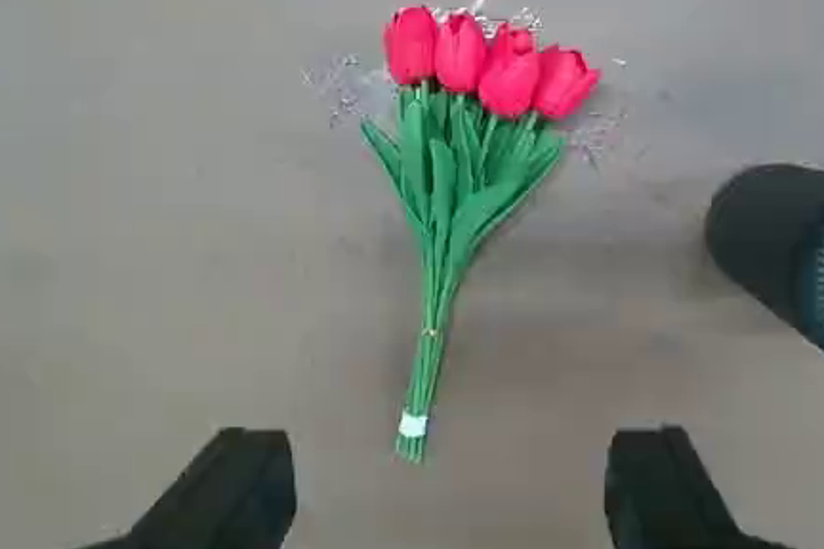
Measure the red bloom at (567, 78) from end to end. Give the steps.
Actual size ≈ 4.5 cm
Edge pixels: (561, 116), (573, 50)
Size in pixels = sqrt((573 - 561)^2 + (116 - 50)^2) = 67 px
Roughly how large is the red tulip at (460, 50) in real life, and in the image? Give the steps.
Actual size ≈ 5.5 cm
Edge pixels: (460, 14), (460, 92)
Size in pixels = 92 - 14 = 78 px
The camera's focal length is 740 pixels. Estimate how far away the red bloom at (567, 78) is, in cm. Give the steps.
Distance = focal length * actual size / size in pixels = 740 * 4.5 / 67 = 49.7 cm
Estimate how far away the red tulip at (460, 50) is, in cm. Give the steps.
Distance = focal length * actual size / size in pixels = 740 * 5.5 / 78 = 52.2 cm
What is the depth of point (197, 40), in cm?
53.9
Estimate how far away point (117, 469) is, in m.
0.581
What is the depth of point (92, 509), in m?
0.585
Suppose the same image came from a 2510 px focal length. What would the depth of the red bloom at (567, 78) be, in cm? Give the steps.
Distance = focal length * actual size / size in pixels = 2510 * 4.5 / 67 = 168.6 cm
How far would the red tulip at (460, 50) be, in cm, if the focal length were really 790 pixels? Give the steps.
Distance = focal length * actual size / size in pixels = 790 * 5.5 / 78 = 55.7 cm
